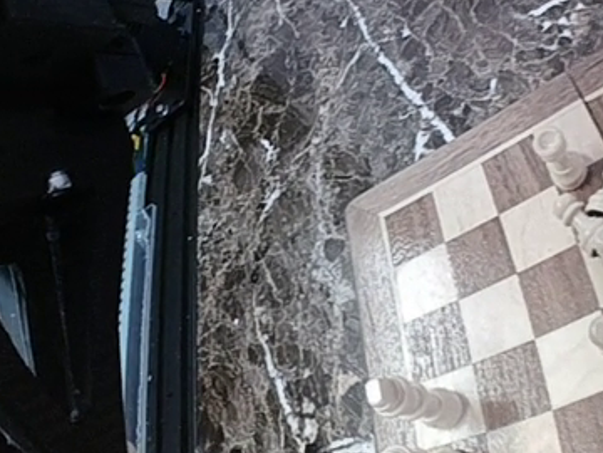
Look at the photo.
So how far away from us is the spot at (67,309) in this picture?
About 4.3 inches

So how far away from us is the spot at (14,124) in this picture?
About 3.8 inches

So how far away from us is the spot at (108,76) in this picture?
About 4.1 inches

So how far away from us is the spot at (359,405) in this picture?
About 11.6 inches

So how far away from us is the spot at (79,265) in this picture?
About 4.4 inches

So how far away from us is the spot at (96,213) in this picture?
About 4.5 inches

